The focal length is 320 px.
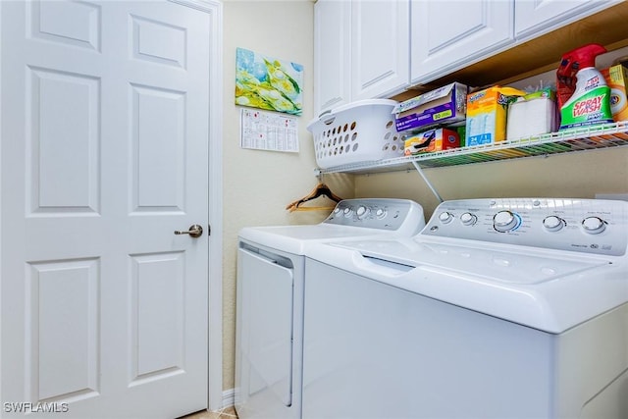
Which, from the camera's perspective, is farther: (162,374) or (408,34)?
(162,374)

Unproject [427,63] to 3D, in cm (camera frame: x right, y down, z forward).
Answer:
(44, -56, 124)

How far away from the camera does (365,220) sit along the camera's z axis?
1660 millimetres

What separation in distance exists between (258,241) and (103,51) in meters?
1.14

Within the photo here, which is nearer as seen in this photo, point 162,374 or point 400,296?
point 400,296

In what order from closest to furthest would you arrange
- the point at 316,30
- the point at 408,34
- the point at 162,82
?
the point at 408,34 → the point at 162,82 → the point at 316,30

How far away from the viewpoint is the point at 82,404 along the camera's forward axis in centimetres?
147

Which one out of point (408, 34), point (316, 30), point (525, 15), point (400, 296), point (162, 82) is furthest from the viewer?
point (316, 30)

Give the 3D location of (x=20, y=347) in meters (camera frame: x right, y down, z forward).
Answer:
(-1.24, 0.58, 1.36)

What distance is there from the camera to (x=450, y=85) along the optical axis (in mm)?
1175

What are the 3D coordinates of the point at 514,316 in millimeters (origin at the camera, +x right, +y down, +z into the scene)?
(321, 171, 515)

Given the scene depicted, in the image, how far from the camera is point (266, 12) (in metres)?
1.89

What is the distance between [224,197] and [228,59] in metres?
0.77

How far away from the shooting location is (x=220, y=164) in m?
1.76

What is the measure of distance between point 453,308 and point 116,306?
154cm

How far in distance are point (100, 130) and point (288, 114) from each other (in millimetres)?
977

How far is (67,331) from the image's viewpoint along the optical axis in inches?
56.5

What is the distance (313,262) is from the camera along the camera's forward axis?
3.46 feet

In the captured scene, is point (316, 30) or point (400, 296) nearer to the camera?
point (400, 296)

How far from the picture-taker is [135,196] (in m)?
1.57

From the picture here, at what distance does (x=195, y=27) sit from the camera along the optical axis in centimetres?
169

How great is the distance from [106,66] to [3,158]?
58cm

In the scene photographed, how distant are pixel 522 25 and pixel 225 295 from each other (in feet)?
5.70
